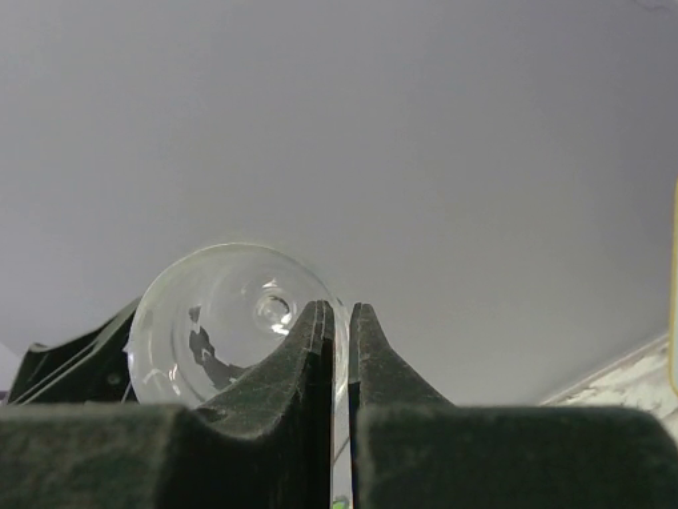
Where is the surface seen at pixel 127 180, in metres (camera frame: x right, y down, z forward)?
(-0.329, -0.115, 0.825)

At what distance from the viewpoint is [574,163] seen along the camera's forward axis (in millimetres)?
692

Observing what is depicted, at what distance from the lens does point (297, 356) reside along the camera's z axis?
10.2 cm

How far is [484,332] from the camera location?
817 millimetres

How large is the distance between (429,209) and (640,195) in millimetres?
288

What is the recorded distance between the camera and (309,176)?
76.9 cm

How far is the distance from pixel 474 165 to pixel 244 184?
0.34 meters

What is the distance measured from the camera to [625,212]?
70.3cm

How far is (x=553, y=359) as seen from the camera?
0.81 metres

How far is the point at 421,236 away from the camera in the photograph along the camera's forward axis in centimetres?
77.5

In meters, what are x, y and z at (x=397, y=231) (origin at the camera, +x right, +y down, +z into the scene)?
(0.088, -0.035, 0.779)

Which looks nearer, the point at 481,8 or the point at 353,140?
the point at 481,8

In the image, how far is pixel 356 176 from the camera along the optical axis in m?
0.76

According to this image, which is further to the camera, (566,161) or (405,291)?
(405,291)

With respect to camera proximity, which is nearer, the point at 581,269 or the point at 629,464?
the point at 629,464

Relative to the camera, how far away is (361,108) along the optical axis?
28.18 inches

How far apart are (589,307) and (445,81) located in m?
0.40

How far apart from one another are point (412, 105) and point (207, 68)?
0.29 metres

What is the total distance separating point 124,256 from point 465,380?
0.60 meters

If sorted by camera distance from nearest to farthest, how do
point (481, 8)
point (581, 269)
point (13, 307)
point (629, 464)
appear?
point (629, 464)
point (481, 8)
point (581, 269)
point (13, 307)

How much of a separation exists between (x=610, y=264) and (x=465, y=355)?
262 mm

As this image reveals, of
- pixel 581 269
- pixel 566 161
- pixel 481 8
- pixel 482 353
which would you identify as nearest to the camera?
pixel 481 8

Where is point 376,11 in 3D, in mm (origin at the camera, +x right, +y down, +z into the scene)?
(48, -312, 663)
